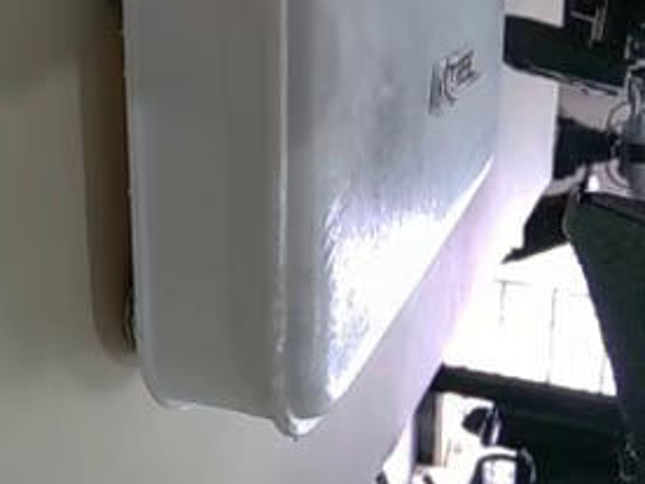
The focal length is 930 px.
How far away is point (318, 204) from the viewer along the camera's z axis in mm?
114

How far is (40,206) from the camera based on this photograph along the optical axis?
0.119 m

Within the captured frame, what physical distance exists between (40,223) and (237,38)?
0.129ft

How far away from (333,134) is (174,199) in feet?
0.069

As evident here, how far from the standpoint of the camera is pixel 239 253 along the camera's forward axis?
115 millimetres

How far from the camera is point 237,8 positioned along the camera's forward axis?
10.1 centimetres

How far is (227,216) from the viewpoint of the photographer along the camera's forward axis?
113mm

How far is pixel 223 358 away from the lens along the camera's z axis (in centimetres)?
12.0

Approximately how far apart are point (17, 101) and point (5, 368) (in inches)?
1.37

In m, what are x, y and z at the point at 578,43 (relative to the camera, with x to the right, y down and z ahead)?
(0.093, -0.073, 0.347)

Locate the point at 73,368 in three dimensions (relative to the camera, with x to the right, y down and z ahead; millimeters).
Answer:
(-35, 18, 130)

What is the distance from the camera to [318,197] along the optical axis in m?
0.113

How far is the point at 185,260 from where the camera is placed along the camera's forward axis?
117 millimetres

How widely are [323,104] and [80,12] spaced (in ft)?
0.122

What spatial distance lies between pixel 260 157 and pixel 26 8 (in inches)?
1.41

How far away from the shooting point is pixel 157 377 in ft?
0.414

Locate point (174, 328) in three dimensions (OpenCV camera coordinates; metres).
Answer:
(-0.019, 0.011, 0.121)
